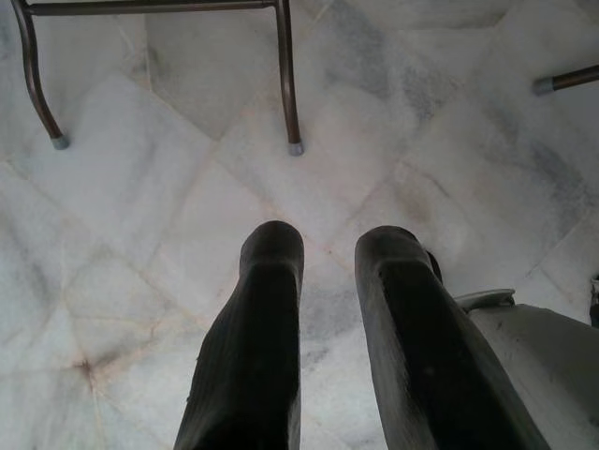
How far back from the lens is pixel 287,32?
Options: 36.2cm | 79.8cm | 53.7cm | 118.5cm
53.7cm
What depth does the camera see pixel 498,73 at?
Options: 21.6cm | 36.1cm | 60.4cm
60.4cm
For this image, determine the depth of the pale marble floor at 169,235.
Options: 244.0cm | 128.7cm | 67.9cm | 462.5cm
67.9cm
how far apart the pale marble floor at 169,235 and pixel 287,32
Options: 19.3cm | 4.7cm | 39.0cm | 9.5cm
39.0cm
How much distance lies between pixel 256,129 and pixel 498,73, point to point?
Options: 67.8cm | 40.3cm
40.3cm
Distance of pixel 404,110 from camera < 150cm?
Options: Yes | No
Yes
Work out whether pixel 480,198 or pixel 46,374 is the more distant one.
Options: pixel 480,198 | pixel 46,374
pixel 46,374
